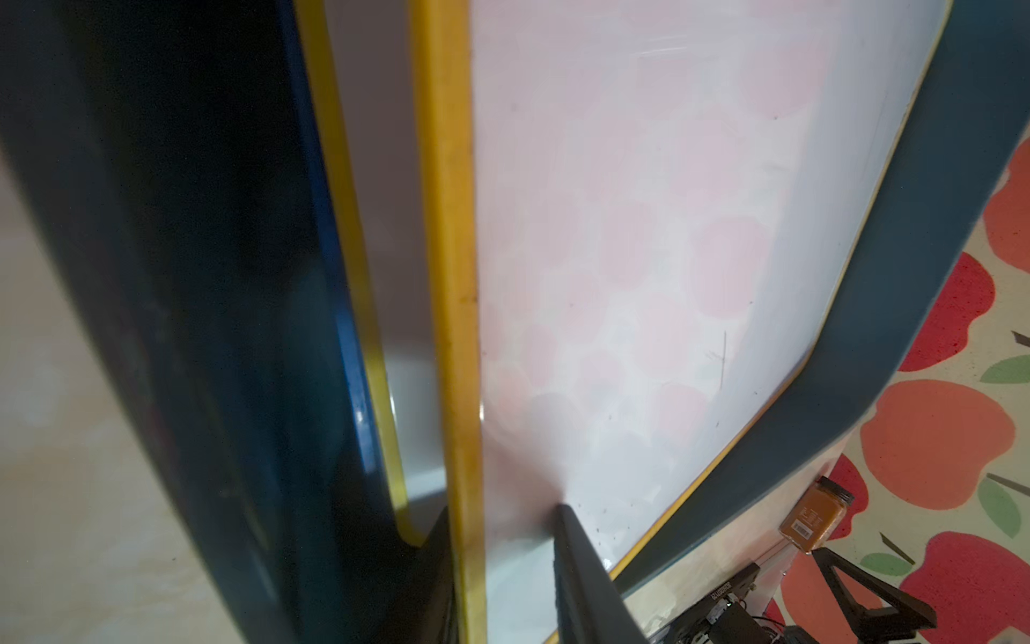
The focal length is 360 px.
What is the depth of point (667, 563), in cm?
14.3
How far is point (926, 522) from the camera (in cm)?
54.3
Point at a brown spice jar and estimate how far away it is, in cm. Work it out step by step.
Location: (810, 524)
Edges: (794, 544), (839, 484)
Size in pixels = √((839 - 794)² + (544 - 484)²) = 75 px
Physical size ≈ 10.6 cm
Depth = focal length · physical size / size in pixels = 360 · 10.6 / 75 = 50.9 cm
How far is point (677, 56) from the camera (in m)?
0.065
